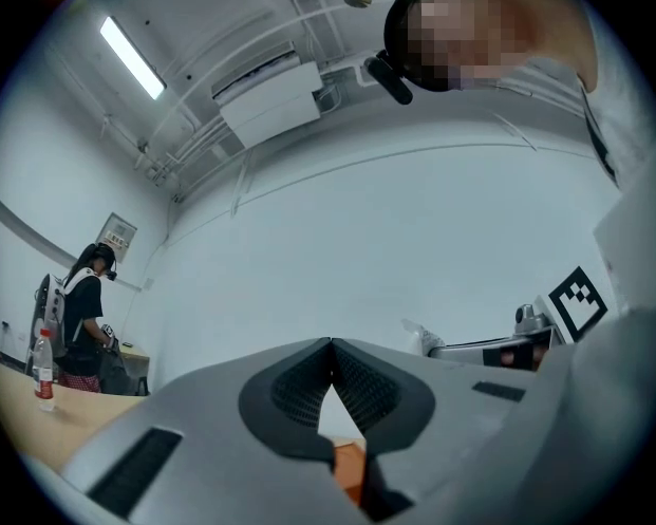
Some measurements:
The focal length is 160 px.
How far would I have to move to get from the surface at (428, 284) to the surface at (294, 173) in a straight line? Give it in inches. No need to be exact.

That's roughly 47 inches.

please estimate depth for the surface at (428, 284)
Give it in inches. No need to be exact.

It's about 21 inches away.

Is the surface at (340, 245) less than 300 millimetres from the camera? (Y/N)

N

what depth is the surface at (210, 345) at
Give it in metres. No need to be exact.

Its depth is about 0.78 metres.

